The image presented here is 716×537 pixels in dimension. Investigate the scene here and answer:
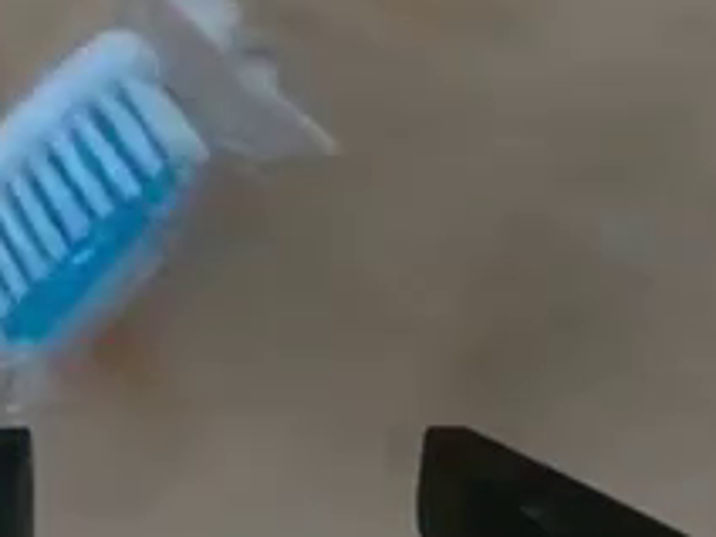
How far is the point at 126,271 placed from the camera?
0.111 metres

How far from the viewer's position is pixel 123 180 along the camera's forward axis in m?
0.104

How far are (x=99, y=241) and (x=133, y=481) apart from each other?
0.032m

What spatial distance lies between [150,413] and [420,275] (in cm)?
3.3

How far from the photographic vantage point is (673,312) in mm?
119

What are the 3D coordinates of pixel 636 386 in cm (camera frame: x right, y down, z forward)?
(2.8, 1.2, 12.1)

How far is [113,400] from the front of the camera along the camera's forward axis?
119 millimetres

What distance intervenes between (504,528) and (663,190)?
0.041 metres

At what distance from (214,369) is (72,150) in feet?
0.098

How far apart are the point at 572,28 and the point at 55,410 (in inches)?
2.63

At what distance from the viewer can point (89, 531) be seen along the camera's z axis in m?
0.124

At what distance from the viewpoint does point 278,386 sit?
12.0cm

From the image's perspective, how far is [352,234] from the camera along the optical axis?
11.5cm

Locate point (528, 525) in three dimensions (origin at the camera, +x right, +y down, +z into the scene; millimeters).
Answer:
(12, 19, 87)

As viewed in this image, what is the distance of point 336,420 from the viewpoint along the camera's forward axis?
12.1 cm

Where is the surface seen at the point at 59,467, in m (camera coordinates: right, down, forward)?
(-0.034, 0.023, 0.122)

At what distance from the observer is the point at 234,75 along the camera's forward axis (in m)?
0.110

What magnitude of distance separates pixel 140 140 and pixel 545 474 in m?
0.047
